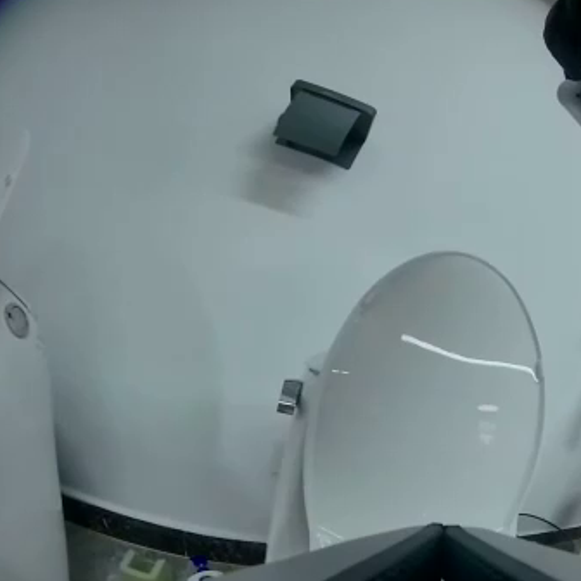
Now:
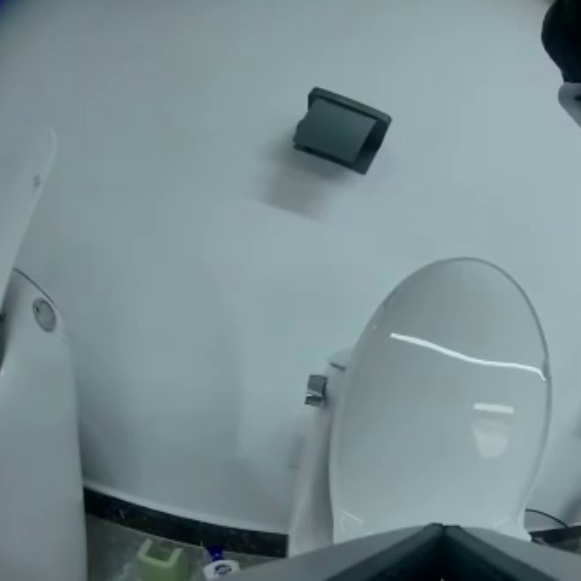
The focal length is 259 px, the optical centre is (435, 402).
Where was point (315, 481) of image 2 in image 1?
[291, 492]
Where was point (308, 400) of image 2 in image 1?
[280, 407]
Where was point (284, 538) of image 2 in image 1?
[264, 549]
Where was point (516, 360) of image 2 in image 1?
[507, 359]
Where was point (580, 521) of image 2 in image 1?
[574, 523]
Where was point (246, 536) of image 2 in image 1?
[231, 546]
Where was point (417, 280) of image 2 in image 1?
[400, 274]
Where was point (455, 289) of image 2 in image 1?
[441, 284]
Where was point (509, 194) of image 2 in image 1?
[499, 190]
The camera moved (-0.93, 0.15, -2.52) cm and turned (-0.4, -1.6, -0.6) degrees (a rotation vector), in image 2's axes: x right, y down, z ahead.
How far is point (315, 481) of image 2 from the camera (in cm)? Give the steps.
In image 1: (291, 492)
Lens distortion: too large to triangulate
Depth by eye ~ 29.0 cm
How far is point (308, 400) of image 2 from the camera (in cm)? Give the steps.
In image 1: (280, 407)
Lens distortion: too large to triangulate
Depth by eye ~ 28.6 cm
